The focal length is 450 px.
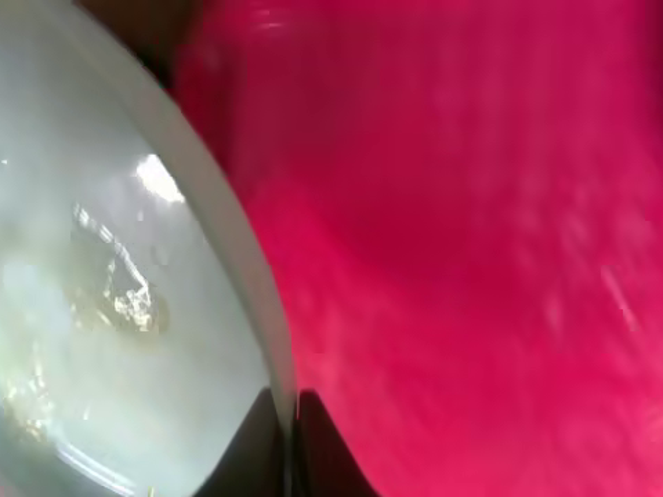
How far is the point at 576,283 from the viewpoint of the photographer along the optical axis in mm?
189

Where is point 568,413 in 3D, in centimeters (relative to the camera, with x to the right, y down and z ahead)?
(9.7, 6.8, 19.4)

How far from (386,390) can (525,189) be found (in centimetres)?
11.2

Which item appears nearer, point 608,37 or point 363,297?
point 608,37

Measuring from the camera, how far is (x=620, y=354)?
185 mm

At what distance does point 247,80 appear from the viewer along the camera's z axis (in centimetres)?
23.7

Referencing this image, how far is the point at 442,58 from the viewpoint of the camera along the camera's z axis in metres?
0.201

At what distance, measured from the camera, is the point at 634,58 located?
177 millimetres

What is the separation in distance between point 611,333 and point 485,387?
54 mm

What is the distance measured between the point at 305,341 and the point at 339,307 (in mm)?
27

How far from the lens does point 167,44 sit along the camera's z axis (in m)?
0.253

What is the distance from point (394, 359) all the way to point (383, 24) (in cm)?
15.8

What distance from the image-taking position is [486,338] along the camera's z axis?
0.204m

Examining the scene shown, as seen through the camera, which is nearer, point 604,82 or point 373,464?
point 604,82

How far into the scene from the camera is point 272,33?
22.9cm

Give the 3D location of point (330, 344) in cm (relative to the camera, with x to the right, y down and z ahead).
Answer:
(-0.1, 4.9, 23.1)

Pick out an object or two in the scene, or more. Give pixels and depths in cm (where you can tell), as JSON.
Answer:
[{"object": "red tray", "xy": [513, 235], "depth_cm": 19.6}, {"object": "green plate", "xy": [29, 276]}]

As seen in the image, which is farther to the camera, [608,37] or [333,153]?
[333,153]
